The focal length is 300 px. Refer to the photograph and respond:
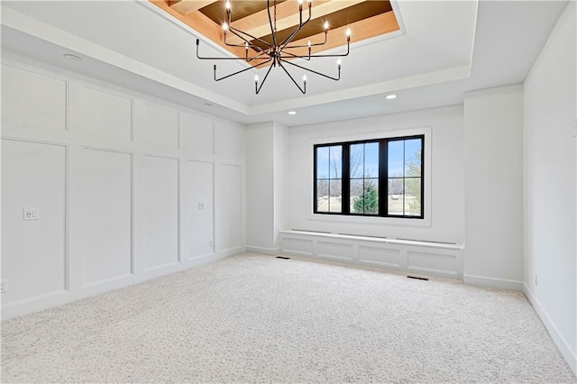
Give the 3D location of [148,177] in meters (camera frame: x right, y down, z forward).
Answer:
(-1.90, -0.20, 4.01)

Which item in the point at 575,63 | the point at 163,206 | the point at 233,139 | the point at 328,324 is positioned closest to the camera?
the point at 575,63

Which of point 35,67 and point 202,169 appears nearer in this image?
point 35,67

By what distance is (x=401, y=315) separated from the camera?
2873 millimetres

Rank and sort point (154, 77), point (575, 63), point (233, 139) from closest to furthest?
1. point (575, 63)
2. point (154, 77)
3. point (233, 139)

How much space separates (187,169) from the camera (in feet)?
15.0

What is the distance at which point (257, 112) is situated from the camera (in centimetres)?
499

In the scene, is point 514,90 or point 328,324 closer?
point 328,324

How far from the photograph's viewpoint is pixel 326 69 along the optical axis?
3572 millimetres

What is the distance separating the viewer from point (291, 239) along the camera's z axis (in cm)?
547

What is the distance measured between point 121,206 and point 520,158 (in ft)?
16.0

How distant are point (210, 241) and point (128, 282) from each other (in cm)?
147

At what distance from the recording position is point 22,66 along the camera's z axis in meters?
2.84

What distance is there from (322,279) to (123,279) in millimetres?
2544

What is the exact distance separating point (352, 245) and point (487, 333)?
2.43 m

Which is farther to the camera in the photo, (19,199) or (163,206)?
(163,206)

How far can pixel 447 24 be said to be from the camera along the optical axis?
261cm

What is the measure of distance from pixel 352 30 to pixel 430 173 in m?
2.64

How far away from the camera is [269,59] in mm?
2941

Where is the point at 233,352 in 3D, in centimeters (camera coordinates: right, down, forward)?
(-41, 122, 224)

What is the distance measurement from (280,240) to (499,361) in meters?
3.85

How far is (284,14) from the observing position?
110 inches

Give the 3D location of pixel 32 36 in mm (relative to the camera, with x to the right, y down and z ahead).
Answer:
(-2174, -1318, 2506)
